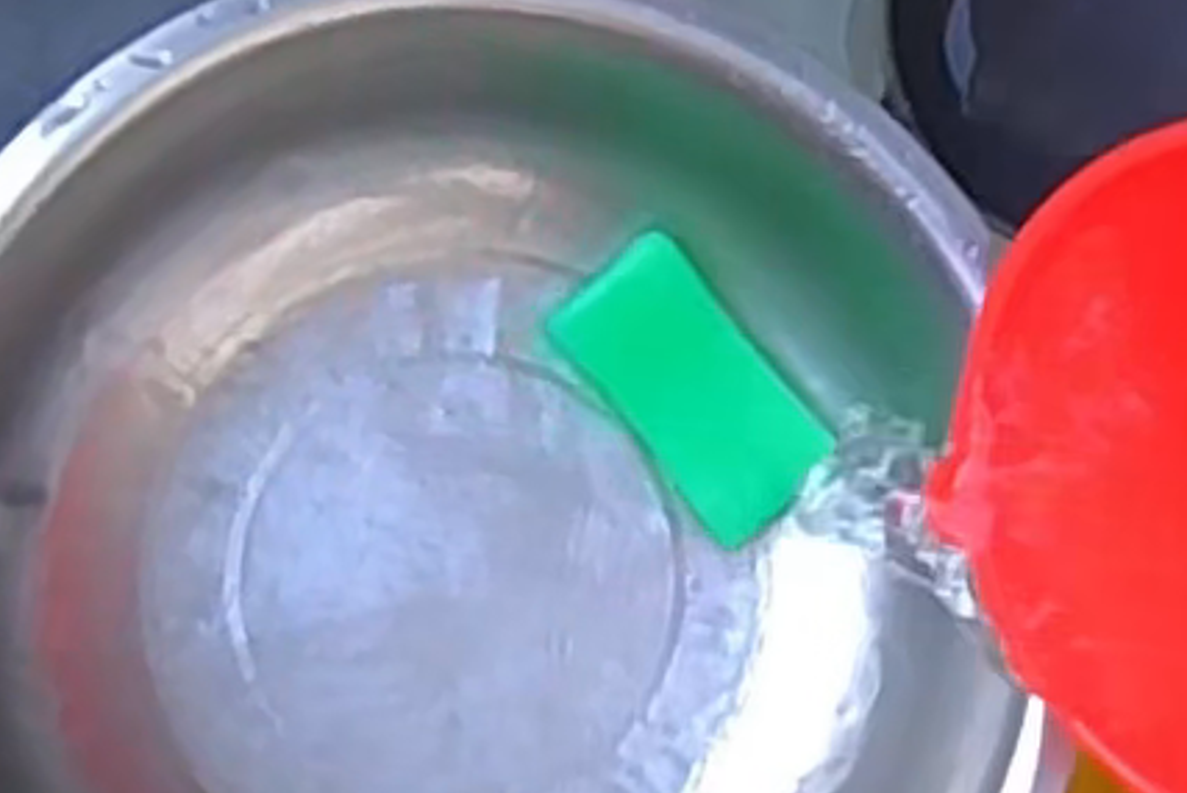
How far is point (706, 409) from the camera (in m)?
0.609
